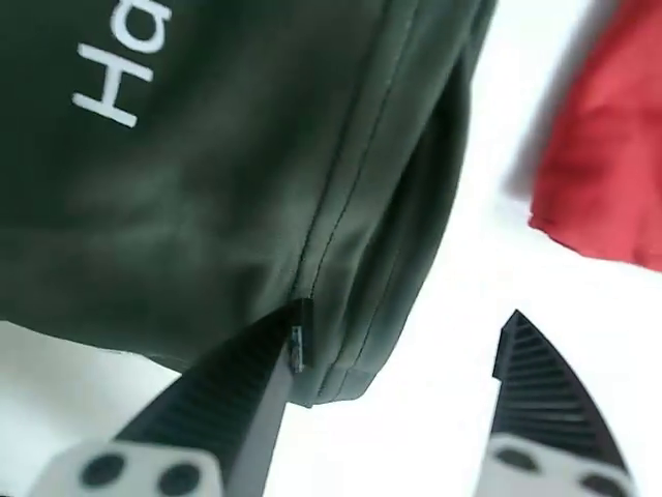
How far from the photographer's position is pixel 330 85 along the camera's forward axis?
0.120 m

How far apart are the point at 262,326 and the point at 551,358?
2.64 inches

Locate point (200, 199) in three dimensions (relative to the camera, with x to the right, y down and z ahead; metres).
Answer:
(-0.037, -0.013, 0.140)

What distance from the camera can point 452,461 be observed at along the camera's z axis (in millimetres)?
232

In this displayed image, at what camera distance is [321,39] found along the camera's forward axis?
115mm

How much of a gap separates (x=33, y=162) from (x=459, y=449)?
0.701 feet

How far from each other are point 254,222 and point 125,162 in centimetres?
4.0

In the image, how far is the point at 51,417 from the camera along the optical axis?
234mm

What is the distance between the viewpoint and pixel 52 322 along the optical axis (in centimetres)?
15.8

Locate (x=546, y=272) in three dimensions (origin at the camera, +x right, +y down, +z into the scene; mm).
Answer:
(83, 11, 176)

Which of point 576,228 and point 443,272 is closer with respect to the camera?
point 576,228

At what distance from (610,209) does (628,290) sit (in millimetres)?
60

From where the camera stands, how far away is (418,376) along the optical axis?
206 mm

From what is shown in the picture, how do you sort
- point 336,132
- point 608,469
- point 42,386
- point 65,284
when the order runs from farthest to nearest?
point 42,386 > point 65,284 > point 336,132 > point 608,469

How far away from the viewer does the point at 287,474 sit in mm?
245

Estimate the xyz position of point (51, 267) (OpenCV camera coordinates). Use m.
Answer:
(-0.087, 0.008, 0.151)

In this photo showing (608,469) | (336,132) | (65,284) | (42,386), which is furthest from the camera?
(42,386)

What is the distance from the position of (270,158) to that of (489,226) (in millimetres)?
84

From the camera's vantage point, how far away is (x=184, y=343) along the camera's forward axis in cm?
16.0

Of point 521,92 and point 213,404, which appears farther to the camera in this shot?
point 521,92

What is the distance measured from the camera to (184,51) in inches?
4.80

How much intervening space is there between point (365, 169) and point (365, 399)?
0.126m

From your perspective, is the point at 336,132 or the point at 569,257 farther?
the point at 569,257
